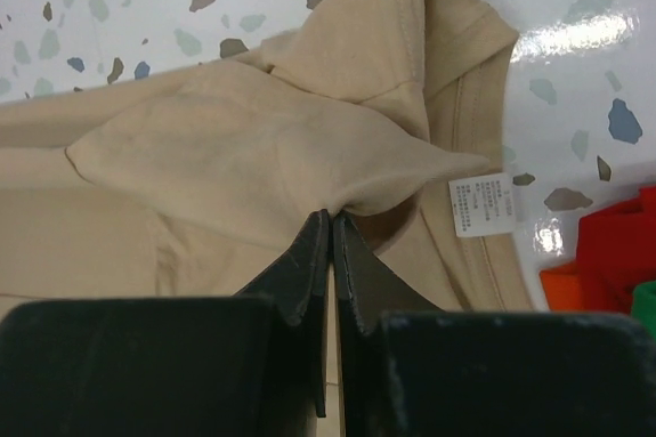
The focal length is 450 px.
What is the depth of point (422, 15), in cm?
19.6
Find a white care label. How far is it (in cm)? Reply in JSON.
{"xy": [482, 200], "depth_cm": 23.4}
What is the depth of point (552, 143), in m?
0.22
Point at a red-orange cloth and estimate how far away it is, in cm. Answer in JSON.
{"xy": [634, 242], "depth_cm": 17.6}
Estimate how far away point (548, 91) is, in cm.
21.6
